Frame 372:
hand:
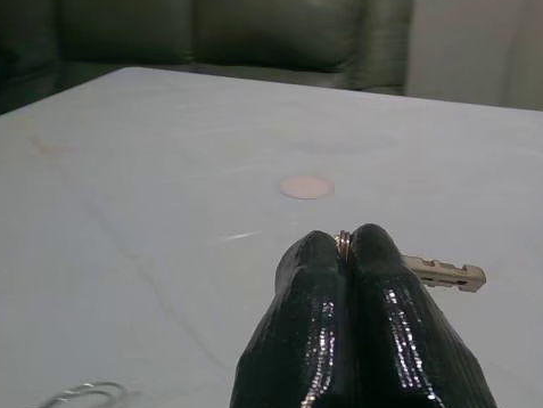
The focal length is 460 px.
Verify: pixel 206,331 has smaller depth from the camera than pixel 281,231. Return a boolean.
true
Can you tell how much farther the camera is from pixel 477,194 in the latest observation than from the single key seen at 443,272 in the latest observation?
About 282 mm further away.
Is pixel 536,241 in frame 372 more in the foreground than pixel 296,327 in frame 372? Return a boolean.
false
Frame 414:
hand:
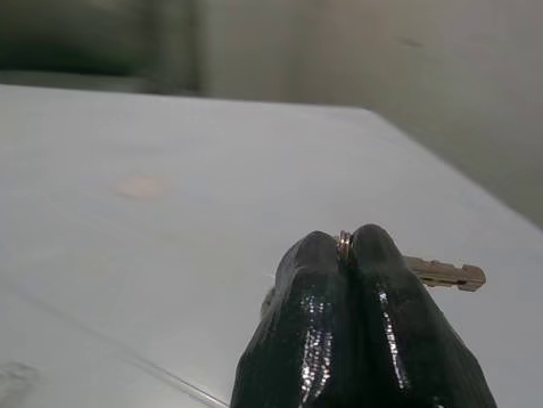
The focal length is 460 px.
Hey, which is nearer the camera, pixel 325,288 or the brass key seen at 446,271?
Pixel 325,288 is closer to the camera.
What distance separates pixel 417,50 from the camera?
I'd estimate 879 mm.
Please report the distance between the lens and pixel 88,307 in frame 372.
Approximately 250 mm.
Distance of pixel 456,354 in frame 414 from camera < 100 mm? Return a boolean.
true
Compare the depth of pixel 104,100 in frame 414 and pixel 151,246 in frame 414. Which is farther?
It's pixel 104,100 in frame 414.
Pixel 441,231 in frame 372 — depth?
Pixel 441,231 in frame 372 sits about 333 mm away.
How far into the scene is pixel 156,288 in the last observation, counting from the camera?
Maybe 299 mm.
